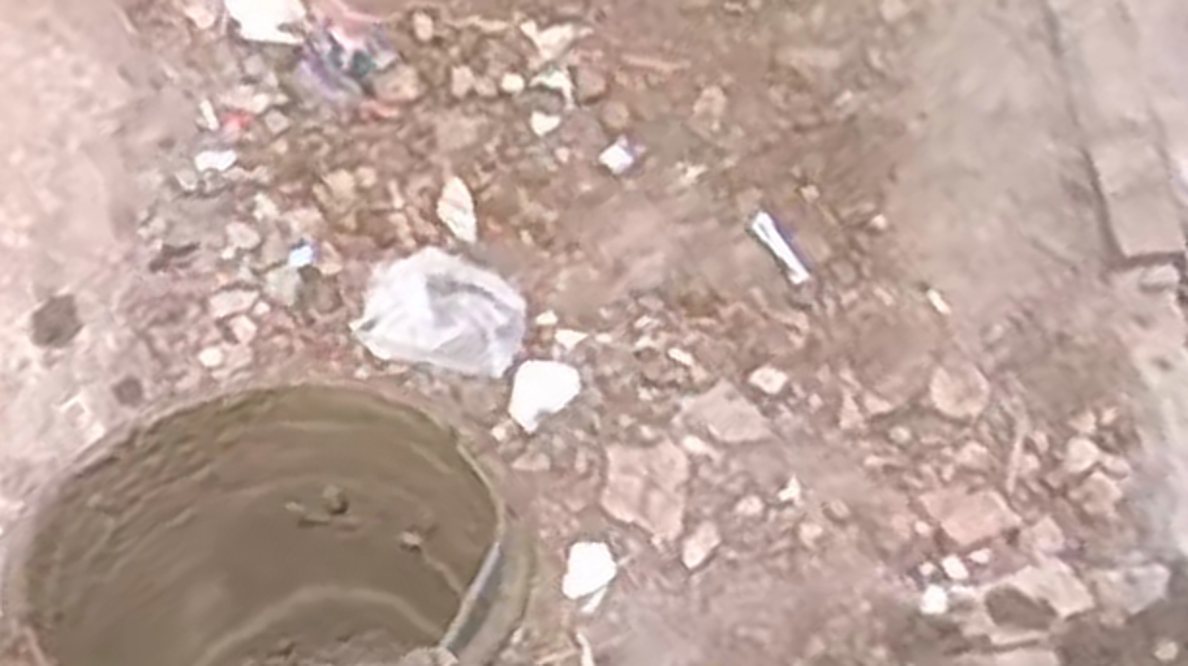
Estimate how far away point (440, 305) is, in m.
1.744
